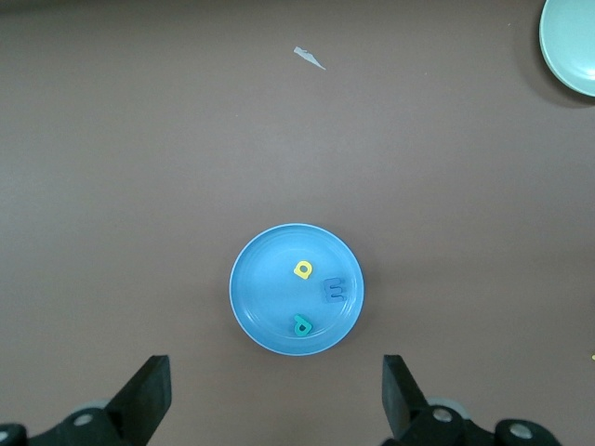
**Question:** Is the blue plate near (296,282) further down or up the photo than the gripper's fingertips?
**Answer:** up

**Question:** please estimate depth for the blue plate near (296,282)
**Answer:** 54.7 cm

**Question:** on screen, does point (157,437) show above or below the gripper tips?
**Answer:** below

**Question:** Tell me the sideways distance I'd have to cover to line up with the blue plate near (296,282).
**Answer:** 0.3 cm right

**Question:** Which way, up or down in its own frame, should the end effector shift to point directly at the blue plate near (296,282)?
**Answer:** down

